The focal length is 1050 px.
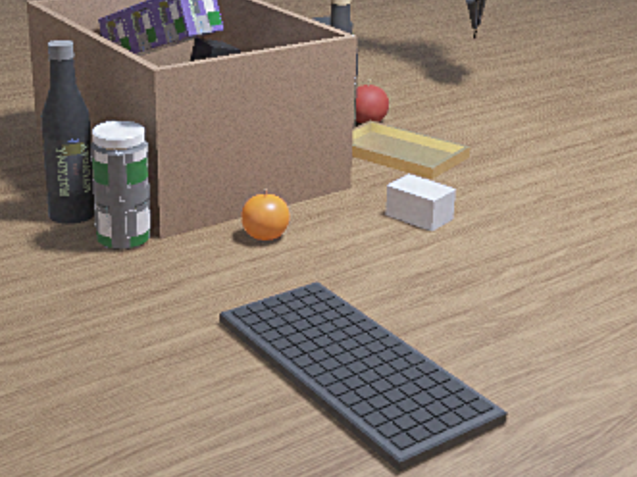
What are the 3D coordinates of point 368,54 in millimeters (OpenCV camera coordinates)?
(100, -370, 2087)

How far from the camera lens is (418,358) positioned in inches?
41.50

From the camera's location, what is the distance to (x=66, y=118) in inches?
50.67

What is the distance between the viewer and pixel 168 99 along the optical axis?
1.244 meters

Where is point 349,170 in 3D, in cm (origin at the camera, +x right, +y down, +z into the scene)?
(4.3, -9.7, 146.1)

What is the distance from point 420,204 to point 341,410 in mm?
441

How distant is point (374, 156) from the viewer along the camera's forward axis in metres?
1.560

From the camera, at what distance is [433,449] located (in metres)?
0.938

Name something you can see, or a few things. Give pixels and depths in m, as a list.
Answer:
- bottle (66,141): 1.298 m
- box (420,202): 1.352 m
- keyboard (364,374): 1.027 m
- jar (120,185): 1.241 m

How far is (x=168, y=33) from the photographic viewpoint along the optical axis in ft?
4.754

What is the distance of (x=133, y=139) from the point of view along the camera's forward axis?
122.7 centimetres

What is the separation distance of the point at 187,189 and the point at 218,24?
279mm

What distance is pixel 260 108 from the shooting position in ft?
4.365
